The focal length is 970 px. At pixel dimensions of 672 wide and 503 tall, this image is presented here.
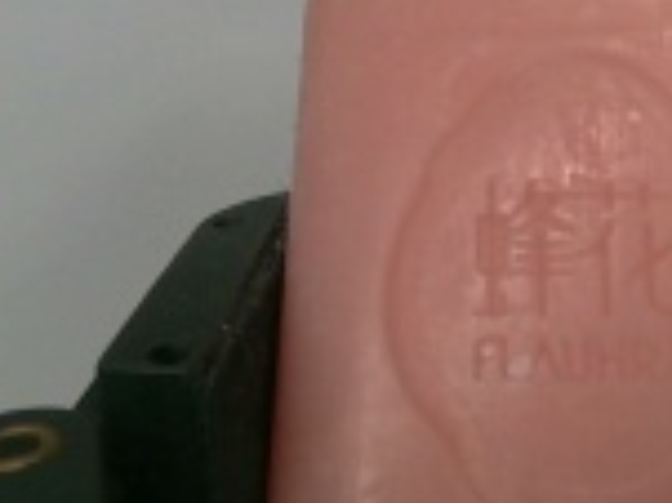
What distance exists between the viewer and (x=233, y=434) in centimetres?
7.1

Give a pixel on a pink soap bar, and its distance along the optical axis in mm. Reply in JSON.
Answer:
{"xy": [580, 344], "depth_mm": 66}

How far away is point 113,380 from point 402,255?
0.021m

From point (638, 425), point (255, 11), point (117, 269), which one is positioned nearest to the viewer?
point (638, 425)

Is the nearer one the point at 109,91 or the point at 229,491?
the point at 229,491

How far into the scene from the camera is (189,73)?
18.9 centimetres

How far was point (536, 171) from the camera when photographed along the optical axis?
69 millimetres

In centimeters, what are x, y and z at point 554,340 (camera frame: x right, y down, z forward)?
(1.5, 0.6, 6.6)

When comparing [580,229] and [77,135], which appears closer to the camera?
[580,229]

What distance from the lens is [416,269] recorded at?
0.227 ft

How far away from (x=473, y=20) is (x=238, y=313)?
1.13 inches

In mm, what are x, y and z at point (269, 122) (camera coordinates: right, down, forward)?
(-12, -24, 183)

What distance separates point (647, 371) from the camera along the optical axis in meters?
0.065

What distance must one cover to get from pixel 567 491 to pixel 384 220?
0.023 metres

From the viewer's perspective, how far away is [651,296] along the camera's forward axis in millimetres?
66

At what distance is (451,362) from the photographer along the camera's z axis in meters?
0.067

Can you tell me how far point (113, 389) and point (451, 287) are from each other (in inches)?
0.95

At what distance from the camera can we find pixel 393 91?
0.240 feet
